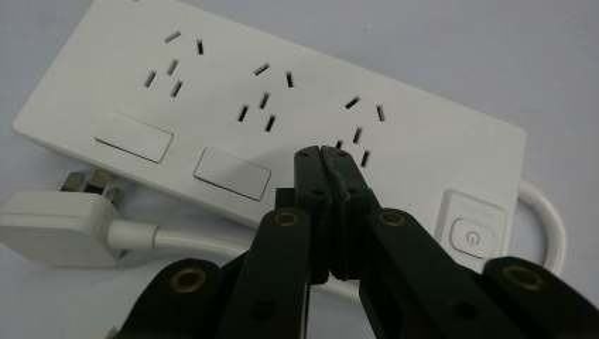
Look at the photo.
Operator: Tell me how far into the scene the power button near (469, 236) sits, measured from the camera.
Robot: approximately 12.5 cm
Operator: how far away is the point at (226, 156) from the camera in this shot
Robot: approximately 12.5 cm
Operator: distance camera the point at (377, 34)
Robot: approximately 17.7 cm
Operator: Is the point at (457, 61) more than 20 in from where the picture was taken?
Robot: no
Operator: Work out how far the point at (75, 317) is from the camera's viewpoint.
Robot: approximately 12.7 cm
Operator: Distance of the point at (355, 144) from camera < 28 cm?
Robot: yes
